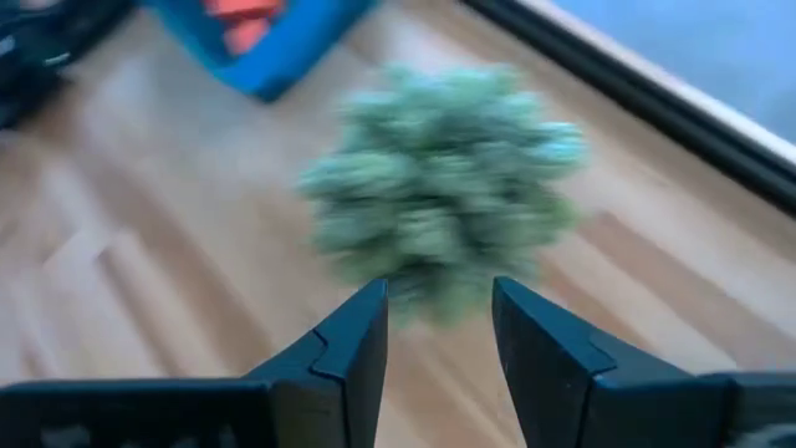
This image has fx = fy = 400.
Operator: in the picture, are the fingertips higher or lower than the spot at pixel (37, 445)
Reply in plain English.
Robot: In the picture, the fingertips appear higher than the spot at pixel (37, 445).
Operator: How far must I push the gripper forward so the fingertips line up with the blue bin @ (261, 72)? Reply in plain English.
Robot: Around 10.6 inches forward.
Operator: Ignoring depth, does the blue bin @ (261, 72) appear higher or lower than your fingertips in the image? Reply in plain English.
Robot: The blue bin @ (261, 72) is higher in the image.
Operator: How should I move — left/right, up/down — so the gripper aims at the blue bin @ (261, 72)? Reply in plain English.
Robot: 5.3 inches left and 2.2 inches up in the end effector's frame.
